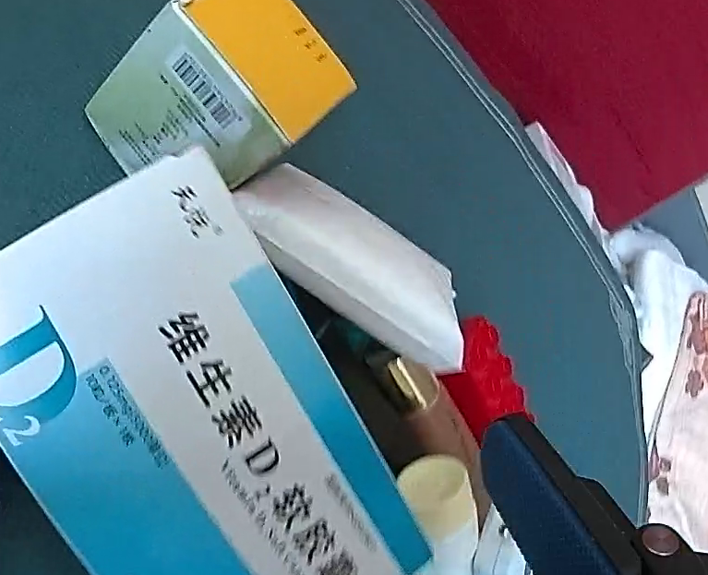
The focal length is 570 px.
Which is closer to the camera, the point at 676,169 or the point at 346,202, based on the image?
the point at 346,202

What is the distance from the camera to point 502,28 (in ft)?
3.503

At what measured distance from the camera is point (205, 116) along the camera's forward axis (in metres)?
0.126

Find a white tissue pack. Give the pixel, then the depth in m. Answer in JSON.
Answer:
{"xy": [354, 268], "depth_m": 0.146}

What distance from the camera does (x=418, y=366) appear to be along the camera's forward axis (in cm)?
16.8

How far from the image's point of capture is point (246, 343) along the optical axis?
0.333ft

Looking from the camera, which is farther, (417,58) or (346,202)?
(417,58)

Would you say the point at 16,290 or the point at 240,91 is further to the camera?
the point at 240,91

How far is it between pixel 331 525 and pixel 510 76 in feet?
4.011

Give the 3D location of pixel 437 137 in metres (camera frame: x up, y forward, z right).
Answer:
(0.087, 0.326, 0.051)

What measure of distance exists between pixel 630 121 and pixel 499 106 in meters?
1.046

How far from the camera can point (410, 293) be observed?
15.3cm

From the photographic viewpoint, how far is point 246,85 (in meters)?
0.119

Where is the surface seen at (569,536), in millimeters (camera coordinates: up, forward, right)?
(-39, 80, 36)

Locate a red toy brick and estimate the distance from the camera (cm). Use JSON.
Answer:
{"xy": [493, 378], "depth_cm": 23.5}

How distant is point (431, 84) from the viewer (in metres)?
0.350

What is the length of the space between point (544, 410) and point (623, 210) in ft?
4.633

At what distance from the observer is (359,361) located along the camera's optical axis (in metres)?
0.164

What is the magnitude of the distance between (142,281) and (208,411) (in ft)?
0.084

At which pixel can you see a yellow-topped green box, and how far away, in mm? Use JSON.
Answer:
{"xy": [225, 74], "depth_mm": 117}
